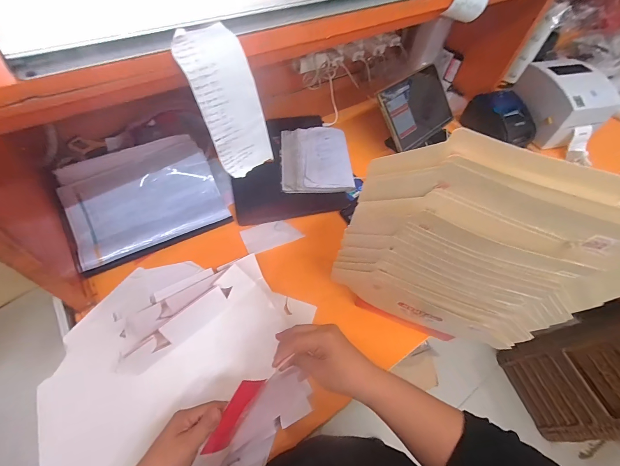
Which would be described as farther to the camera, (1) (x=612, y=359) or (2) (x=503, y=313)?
(1) (x=612, y=359)

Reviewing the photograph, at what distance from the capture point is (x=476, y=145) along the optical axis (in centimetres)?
24.8

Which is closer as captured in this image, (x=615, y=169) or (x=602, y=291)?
(x=602, y=291)

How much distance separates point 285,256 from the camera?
649mm

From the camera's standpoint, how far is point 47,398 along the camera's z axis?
17.21 inches

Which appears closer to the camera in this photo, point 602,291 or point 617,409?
point 602,291

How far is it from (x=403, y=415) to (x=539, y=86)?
0.943m

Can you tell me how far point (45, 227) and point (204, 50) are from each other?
434 millimetres

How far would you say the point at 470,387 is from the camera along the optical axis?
1250 millimetres

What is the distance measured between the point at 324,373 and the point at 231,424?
13.7cm

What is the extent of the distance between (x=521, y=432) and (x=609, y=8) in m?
1.963

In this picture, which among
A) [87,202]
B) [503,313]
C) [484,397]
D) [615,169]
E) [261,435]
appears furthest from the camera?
[484,397]

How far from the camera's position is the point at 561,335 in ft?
3.362

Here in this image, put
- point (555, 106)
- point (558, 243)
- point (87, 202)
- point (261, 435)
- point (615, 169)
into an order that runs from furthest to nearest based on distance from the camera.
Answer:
point (615, 169), point (555, 106), point (87, 202), point (261, 435), point (558, 243)

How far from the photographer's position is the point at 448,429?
1.048 feet

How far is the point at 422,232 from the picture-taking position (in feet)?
1.031

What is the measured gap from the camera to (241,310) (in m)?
0.527

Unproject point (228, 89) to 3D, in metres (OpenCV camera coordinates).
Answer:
(-0.095, -0.166, 0.349)

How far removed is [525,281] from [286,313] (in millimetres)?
374

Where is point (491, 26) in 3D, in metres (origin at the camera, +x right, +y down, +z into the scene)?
(0.529, -0.598, 0.870)

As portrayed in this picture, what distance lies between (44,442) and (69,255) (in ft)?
0.954

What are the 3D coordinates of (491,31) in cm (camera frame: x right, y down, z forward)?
(53.3, -59.1, 87.7)

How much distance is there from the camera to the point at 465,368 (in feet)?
4.180
